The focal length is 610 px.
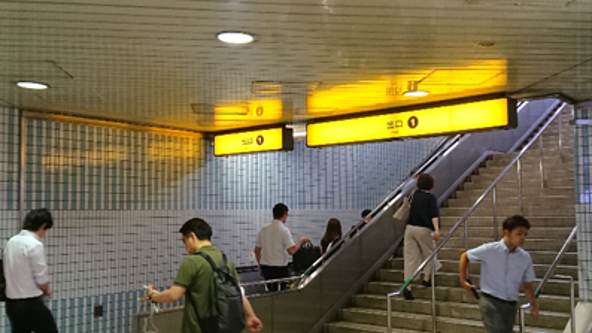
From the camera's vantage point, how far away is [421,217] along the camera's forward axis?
26.9ft

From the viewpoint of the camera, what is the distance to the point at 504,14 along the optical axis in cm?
414

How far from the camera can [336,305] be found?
8768mm

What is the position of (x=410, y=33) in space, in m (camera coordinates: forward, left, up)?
(4.62, -0.88, 1.01)

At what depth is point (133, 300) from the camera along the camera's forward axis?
28.4 ft

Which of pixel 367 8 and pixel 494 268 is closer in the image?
pixel 367 8

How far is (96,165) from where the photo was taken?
840 cm

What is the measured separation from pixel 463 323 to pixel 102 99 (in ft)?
16.6

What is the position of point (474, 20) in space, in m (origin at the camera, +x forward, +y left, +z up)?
(4.29, -1.28, 1.04)

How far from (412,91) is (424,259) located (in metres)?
2.64

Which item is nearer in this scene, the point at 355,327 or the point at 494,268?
the point at 494,268

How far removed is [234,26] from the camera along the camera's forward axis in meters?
4.45

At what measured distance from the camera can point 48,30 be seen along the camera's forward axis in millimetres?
4562

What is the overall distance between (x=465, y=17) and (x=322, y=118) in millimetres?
4165

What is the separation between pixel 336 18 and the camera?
429cm

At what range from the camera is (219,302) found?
4708mm

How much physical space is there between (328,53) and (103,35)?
5.89ft

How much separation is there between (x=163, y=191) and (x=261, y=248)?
178 cm

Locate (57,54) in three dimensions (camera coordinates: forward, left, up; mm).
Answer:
(5213, 1979, 928)

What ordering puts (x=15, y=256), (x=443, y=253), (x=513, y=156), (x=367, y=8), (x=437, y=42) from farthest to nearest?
1. (x=513, y=156)
2. (x=443, y=253)
3. (x=15, y=256)
4. (x=437, y=42)
5. (x=367, y=8)

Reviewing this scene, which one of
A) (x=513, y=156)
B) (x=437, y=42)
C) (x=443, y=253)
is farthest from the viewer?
(x=513, y=156)

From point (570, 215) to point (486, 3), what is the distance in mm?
6389

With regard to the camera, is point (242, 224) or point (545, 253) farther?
point (242, 224)
